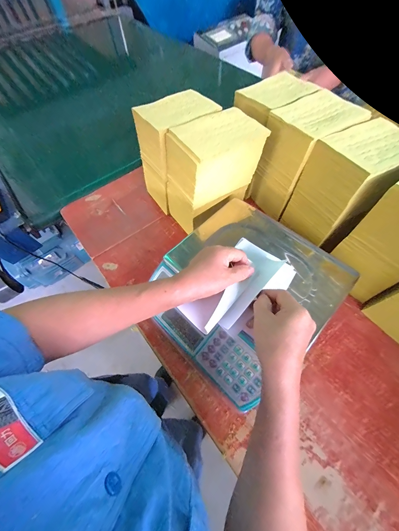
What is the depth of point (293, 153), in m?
0.463
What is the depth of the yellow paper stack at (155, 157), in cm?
56.1
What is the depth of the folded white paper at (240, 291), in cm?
36.6
